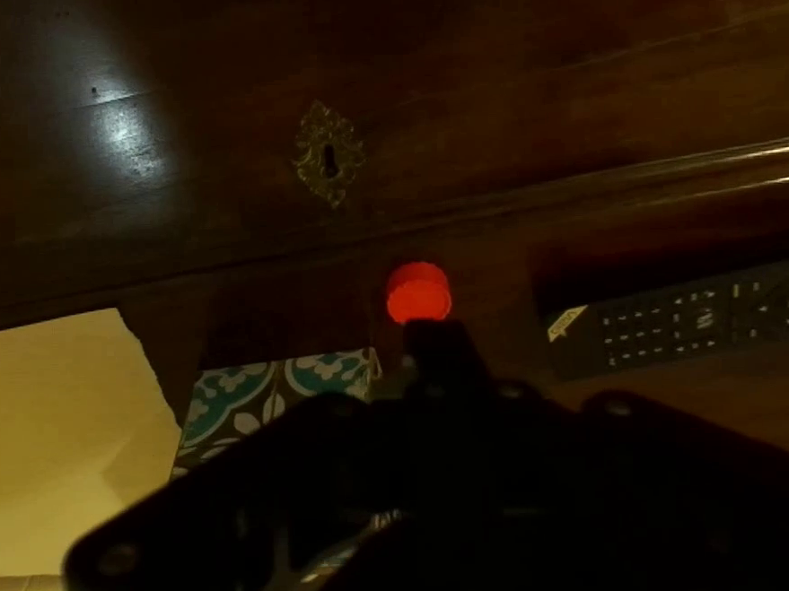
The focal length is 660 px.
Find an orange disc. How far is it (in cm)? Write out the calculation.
Location: (418, 293)
Edges: (386, 295), (449, 289)
Apparent size = sqrt((449 - 386)**2 + (295 - 289)**2) = 63 px
True size ~ 3.2 cm
Distance from the camera = focal length * true size / apparent size = 660 * 3.2 / 63 = 33.5 cm
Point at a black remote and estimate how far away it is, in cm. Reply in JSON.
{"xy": [721, 308], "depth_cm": 30.2}
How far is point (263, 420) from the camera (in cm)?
35.5
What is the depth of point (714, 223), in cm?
31.1
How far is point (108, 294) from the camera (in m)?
0.366
